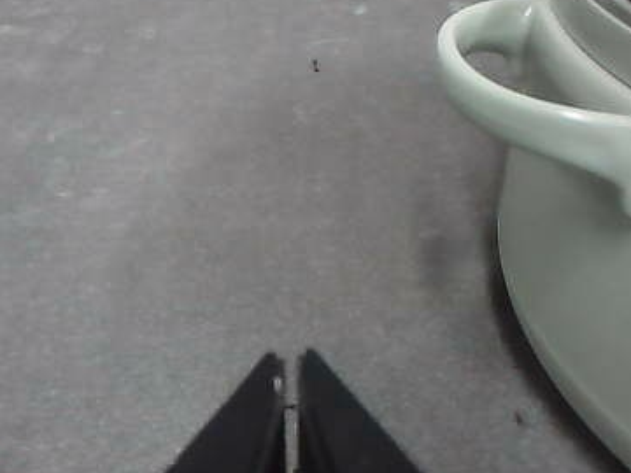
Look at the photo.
How much distance separates the camera from the spot at pixel [458, 454] in cm?

25.5 cm.

Tell me the distance between the camera and the spot at pixel [367, 317]. Report lengths in cm.

30.3 cm.

So how far away from us is the spot at pixel [209, 345] in this picture in cm?

29.4 cm.

The spot at pixel [621, 174] vs the spot at pixel [23, 174], which is nearer the lens?

The spot at pixel [621, 174].

Could you tell me how far apart the spot at pixel [458, 454] and the spot at pixel [577, 35] really are in cm?

13.3 cm.

The spot at pixel [577, 35] or the spot at pixel [149, 137], farther from camera?

The spot at pixel [149, 137].

